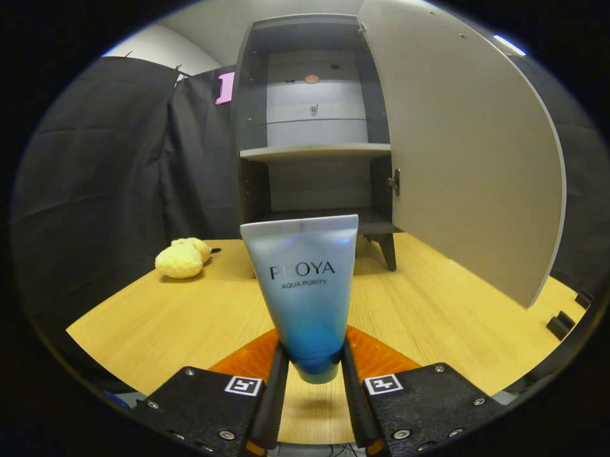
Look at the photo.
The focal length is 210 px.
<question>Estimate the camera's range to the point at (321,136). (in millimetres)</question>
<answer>~642 millimetres</answer>
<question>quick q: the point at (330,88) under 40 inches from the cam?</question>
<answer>Yes</answer>
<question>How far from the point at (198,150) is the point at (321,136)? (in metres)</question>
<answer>~0.683 metres</answer>
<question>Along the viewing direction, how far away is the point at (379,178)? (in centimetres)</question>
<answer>~53.6 centimetres</answer>
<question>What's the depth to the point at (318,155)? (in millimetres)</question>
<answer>~477 millimetres</answer>
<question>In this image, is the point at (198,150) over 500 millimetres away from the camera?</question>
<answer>Yes</answer>
